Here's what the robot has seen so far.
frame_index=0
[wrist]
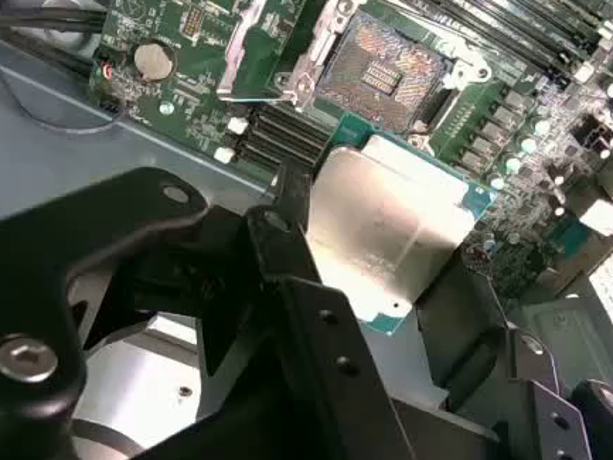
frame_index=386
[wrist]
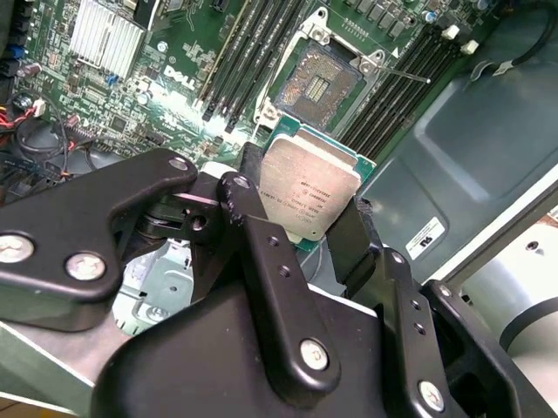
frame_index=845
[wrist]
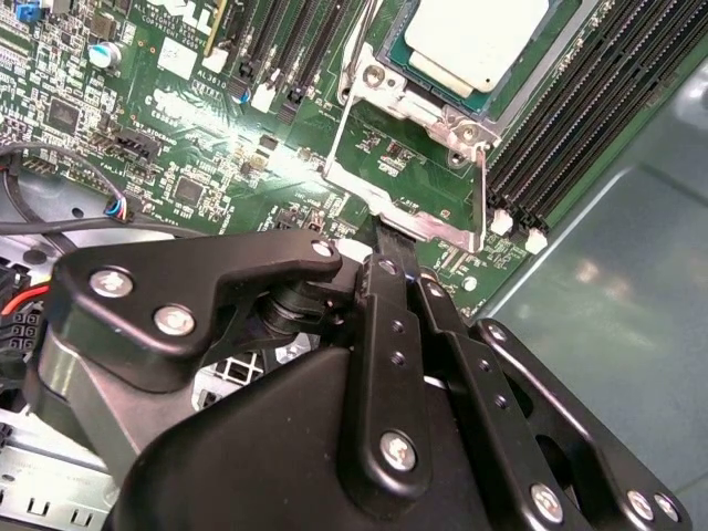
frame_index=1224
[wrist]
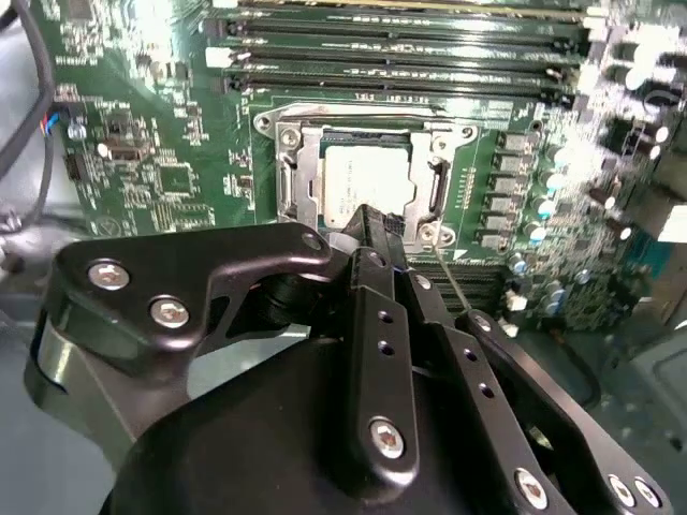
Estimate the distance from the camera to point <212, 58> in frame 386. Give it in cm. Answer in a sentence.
Point <212, 58> in frame 386 sits about 27 cm away.

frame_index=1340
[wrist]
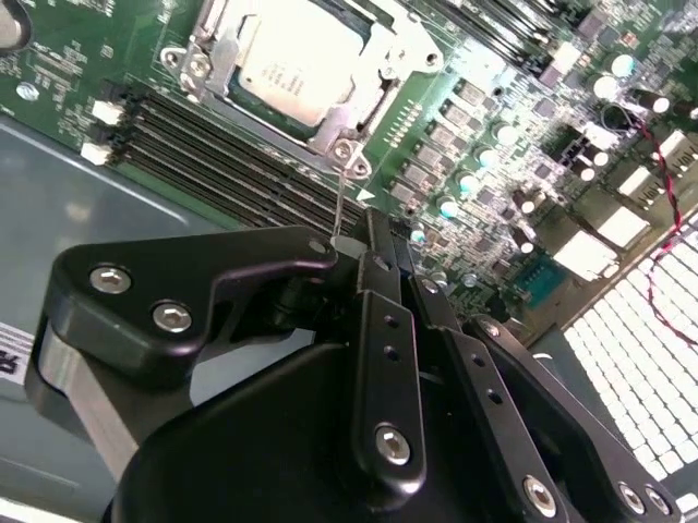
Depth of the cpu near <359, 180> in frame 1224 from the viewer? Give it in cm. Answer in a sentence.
The cpu near <359, 180> in frame 1224 sits about 20 cm away.

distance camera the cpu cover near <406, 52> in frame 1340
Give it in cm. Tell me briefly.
Looks like 17 cm.

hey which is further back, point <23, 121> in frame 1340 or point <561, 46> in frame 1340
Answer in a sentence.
The more distant is point <23, 121> in frame 1340.

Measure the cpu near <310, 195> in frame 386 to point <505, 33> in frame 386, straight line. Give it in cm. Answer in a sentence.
My estimate is 22 cm.

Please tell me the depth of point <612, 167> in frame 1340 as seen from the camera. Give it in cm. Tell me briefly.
Around 20 cm.

